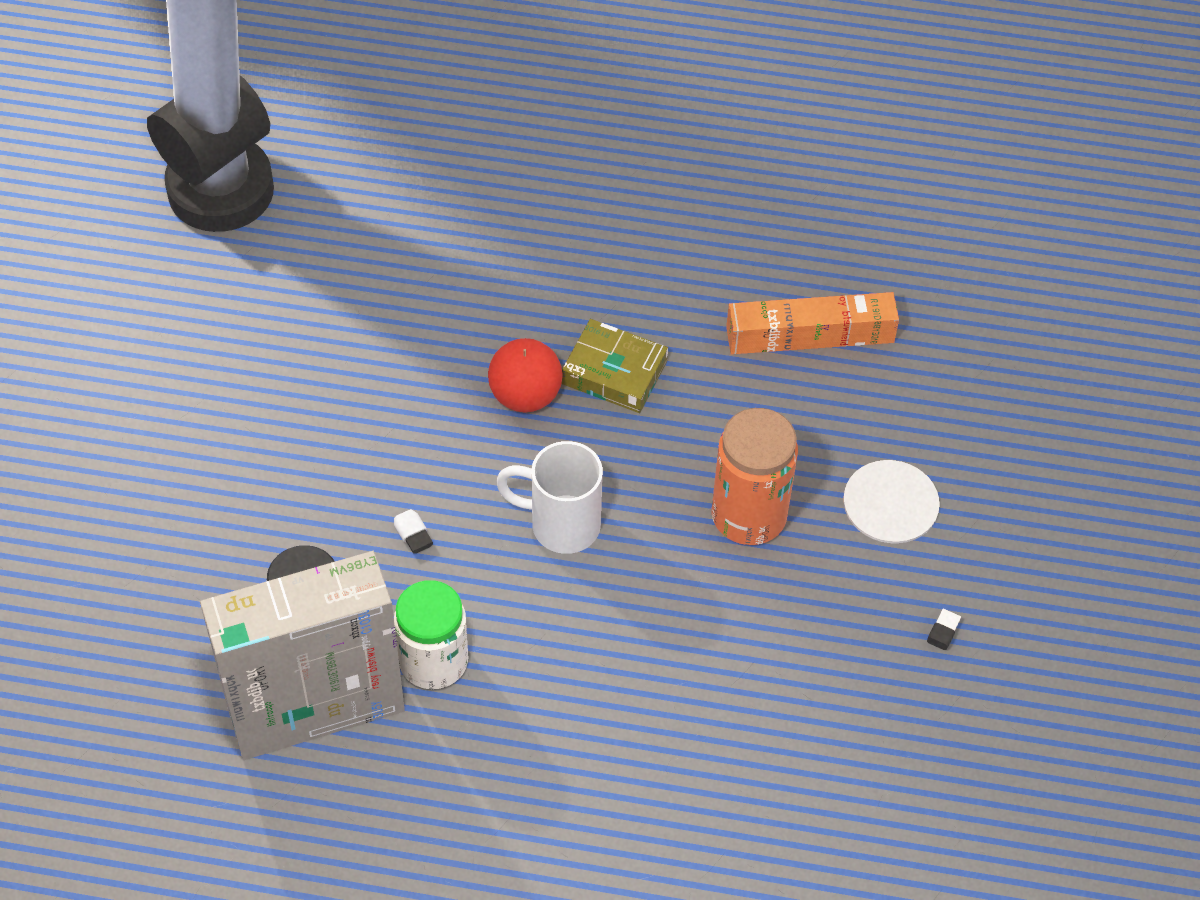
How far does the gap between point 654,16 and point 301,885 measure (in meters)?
1.131

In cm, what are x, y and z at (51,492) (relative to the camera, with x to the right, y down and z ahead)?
(-55.4, 4.3, 233.0)

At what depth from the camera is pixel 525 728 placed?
2.197 m

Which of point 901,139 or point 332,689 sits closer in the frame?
point 332,689

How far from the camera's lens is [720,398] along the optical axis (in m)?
2.407

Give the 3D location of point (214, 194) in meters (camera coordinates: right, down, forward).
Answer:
(-0.416, -0.276, 2.493)

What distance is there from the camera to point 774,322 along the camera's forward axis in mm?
2407

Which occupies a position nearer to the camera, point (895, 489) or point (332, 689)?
point (332, 689)

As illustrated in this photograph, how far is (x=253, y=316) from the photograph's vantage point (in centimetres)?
245.3

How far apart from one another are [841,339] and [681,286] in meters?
0.185

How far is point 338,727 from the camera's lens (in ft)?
7.165

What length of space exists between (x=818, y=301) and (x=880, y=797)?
54.8cm

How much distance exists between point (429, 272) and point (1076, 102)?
77.1 cm

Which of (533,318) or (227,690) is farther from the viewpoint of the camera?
(533,318)

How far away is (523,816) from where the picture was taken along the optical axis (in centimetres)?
214.8

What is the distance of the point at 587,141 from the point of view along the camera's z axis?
2593mm

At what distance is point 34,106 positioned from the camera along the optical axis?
260.6 centimetres

